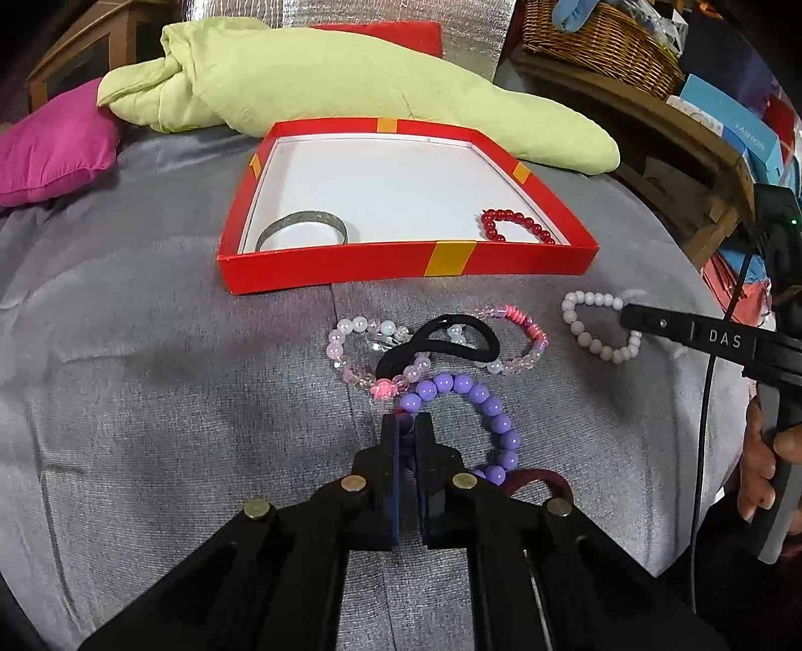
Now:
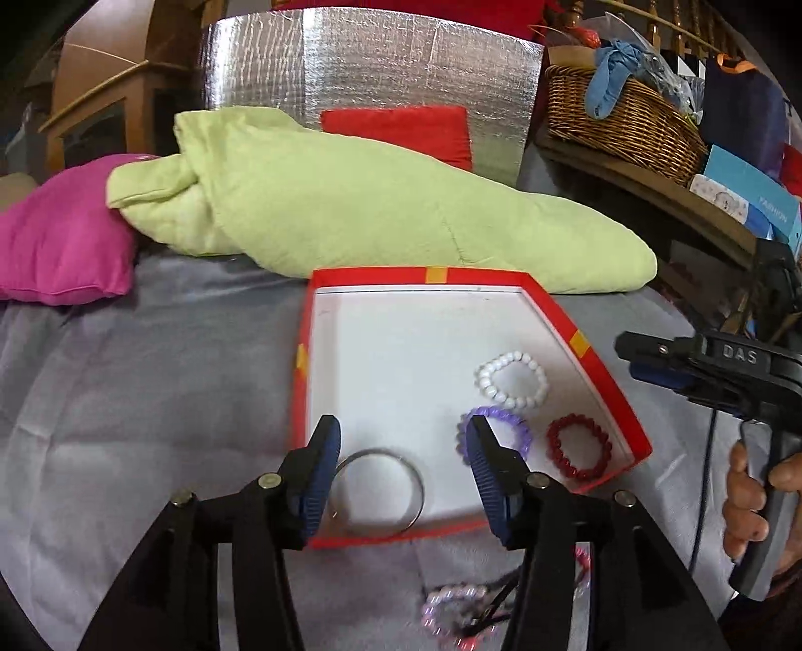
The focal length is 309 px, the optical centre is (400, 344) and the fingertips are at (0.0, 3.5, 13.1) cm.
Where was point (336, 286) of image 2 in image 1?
[295, 135]
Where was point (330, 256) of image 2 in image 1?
[292, 114]
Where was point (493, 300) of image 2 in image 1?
[441, 147]
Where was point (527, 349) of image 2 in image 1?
[469, 175]
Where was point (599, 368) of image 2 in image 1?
[540, 190]
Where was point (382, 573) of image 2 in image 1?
[296, 308]
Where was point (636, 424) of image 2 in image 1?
[580, 228]
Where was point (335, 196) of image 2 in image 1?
[299, 65]
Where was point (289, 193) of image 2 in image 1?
[260, 65]
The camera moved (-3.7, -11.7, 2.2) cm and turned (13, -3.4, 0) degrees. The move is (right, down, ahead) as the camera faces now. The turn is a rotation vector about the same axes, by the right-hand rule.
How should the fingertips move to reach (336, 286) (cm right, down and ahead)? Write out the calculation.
In image 1: (295, 135)
Lens distortion: too large to triangulate
Estimated depth ≈ 33.2 cm
Right of the camera ≈ -7.1 cm
Down from the camera ≈ -6.4 cm
Offset = (right, down, depth) − fingertips = (-7.1, -6.4, 33.2) − (0.0, 3.5, 13.1) = (-7.1, -9.9, 20.1) cm
Would the fingertips close on that exact spot? no
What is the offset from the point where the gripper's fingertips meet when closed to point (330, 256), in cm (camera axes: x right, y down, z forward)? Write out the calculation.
In image 1: (292, 114)
Lens distortion: too large to triangulate
Estimated depth ≈ 32.3 cm
Right of the camera ≈ -7.7 cm
Down from the camera ≈ -9.6 cm
Offset = (right, down, depth) − fingertips = (-7.7, -9.6, 32.3) − (0.0, 3.5, 13.1) = (-7.7, -13.1, 19.2) cm
Would the fingertips close on that exact spot? no
